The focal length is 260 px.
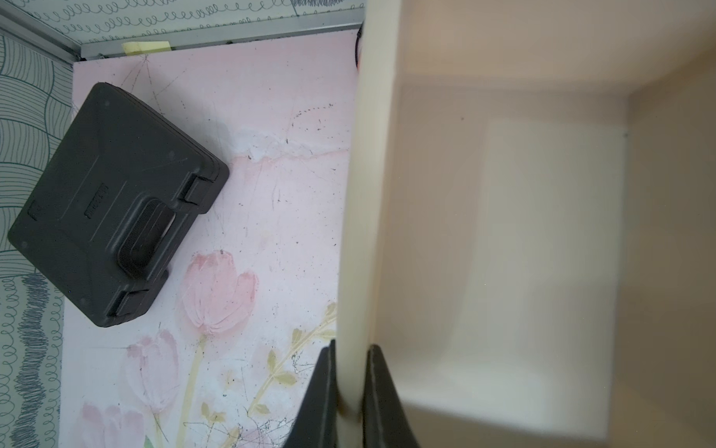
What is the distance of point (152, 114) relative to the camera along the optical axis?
0.317 metres

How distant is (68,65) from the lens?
0.405 metres

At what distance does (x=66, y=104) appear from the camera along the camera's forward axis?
41.6cm

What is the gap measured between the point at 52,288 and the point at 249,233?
34.9cm

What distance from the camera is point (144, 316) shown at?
1.198 feet

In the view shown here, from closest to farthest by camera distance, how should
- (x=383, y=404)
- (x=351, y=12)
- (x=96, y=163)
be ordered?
(x=383, y=404), (x=96, y=163), (x=351, y=12)

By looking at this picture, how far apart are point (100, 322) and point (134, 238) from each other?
3.80 inches

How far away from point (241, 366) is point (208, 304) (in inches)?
3.54

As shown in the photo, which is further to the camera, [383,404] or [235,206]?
[235,206]

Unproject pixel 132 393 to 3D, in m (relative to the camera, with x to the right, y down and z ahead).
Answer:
(-0.318, 0.223, 0.365)

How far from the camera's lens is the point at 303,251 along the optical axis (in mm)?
344

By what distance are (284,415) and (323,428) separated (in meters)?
0.346

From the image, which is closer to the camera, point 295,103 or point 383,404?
point 383,404

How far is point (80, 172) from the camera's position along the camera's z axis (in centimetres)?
30.7

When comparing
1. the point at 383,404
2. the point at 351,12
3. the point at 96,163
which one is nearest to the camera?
the point at 383,404

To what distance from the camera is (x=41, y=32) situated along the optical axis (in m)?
0.364

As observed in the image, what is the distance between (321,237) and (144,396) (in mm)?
326

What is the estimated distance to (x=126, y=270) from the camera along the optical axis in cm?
30.8

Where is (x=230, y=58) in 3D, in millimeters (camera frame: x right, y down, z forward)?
(-182, -221, 360)

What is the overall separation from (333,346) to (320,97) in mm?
327

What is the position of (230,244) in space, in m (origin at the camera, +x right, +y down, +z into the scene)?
(-0.176, 0.025, 0.354)

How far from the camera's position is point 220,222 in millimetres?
356

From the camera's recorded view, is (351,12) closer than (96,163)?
No
